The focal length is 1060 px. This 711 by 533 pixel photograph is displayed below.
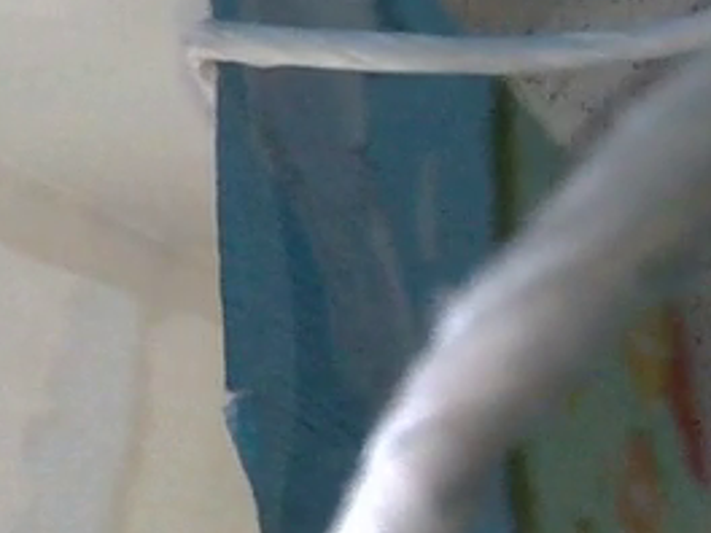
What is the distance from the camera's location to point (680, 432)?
317mm

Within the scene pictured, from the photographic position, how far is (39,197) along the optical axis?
0.801 feet

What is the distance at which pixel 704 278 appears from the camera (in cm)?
33.8

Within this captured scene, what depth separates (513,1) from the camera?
394mm

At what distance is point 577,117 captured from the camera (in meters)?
0.370

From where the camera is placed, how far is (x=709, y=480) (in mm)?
322
